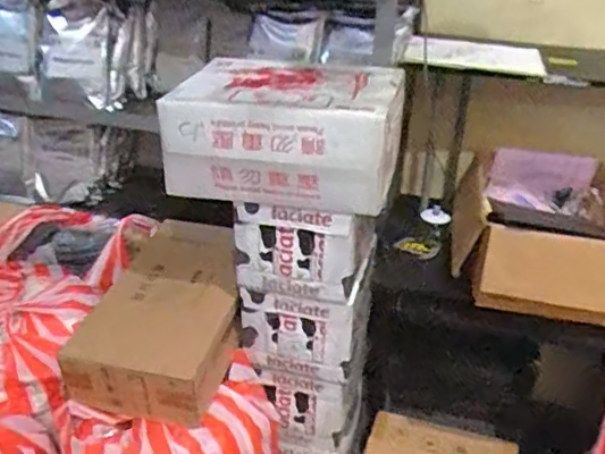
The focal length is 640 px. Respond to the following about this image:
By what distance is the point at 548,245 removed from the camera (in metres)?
1.268

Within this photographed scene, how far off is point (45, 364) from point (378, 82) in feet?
2.828

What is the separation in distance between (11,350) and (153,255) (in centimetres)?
34.3

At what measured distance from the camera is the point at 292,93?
1109 millimetres

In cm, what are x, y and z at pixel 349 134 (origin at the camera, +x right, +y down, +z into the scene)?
(7.7, -15.4, 105.8)

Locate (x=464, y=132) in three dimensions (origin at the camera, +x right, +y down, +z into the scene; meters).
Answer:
(0.422, -0.246, 1.651)

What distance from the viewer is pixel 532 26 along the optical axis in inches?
72.12

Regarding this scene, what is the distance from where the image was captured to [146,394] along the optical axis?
1144mm

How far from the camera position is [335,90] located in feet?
3.772

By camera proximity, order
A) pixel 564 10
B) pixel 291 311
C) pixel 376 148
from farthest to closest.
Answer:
pixel 564 10, pixel 291 311, pixel 376 148

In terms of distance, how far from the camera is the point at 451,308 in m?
1.644

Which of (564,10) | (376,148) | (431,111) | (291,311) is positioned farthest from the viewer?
(564,10)

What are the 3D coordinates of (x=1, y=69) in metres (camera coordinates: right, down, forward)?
(-0.693, -0.362, 1.462)

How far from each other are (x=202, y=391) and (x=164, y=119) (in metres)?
0.485

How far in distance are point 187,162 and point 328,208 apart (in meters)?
0.263

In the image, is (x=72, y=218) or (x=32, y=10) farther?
(x=72, y=218)

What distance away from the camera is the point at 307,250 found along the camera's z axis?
119.1 cm

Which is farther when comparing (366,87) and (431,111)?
(431,111)

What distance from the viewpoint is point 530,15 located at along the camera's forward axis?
179.9cm

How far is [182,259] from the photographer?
137.2 centimetres

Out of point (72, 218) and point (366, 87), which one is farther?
point (72, 218)

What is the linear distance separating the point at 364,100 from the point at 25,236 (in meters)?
0.886

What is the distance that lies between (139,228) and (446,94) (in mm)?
804
